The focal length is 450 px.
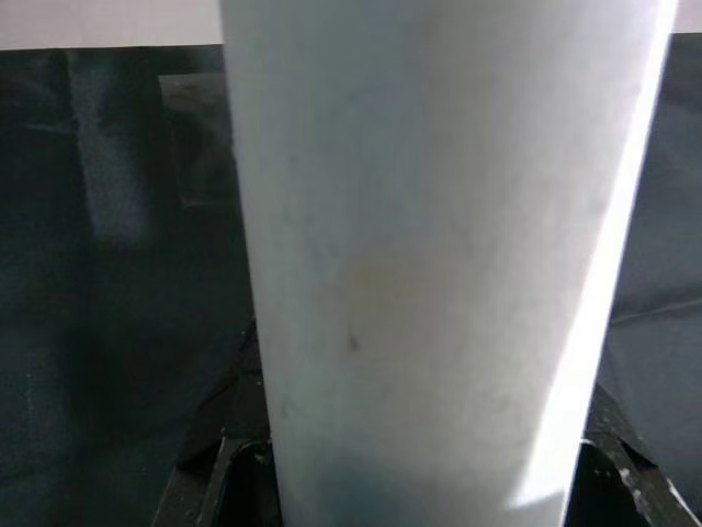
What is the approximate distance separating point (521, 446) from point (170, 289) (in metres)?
0.156

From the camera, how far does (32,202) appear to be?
17.7cm

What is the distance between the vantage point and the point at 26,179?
0.179m

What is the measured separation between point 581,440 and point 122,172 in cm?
18.8

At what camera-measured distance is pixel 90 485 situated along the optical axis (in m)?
0.157

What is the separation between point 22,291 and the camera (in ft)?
0.552

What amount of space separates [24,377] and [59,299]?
0.097 ft

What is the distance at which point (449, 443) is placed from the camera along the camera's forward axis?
5.1cm

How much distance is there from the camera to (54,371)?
16.4 centimetres

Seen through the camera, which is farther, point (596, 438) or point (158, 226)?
point (158, 226)

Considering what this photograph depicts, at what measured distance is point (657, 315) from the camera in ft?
0.688

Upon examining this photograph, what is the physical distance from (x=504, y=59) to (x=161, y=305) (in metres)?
0.167

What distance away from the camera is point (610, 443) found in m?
0.064

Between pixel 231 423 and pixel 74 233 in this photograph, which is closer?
pixel 231 423

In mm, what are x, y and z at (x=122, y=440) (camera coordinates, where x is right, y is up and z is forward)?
(-83, -67, 162)

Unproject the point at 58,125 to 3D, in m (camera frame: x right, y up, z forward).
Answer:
(-0.124, 0.056, 0.188)

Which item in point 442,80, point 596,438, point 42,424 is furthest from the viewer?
point 42,424

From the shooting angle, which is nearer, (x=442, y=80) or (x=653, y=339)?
(x=442, y=80)

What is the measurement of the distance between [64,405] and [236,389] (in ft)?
0.428

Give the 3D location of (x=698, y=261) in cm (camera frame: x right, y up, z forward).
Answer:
(17.2, -0.2, 22.0)

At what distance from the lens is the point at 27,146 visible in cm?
18.2

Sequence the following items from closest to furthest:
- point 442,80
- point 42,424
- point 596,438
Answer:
point 442,80, point 596,438, point 42,424

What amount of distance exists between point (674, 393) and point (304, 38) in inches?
9.28
